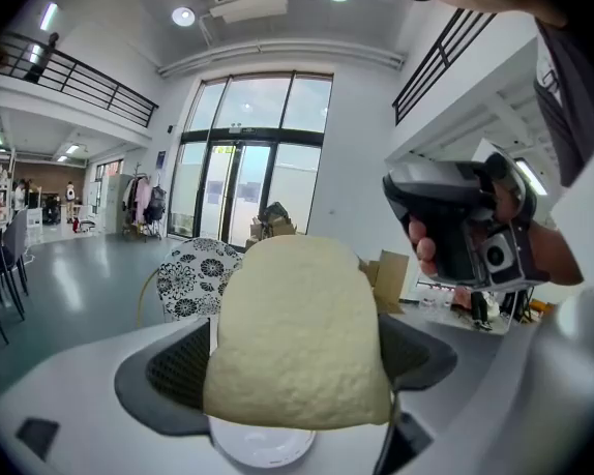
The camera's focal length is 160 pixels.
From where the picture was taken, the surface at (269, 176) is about 9.8 feet away.
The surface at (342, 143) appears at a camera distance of 8.3 feet.
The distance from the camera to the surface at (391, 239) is 8.5 feet.
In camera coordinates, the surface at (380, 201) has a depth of 8.4 feet.
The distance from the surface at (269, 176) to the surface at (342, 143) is 4.9 feet.
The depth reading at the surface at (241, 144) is 9.7 feet.
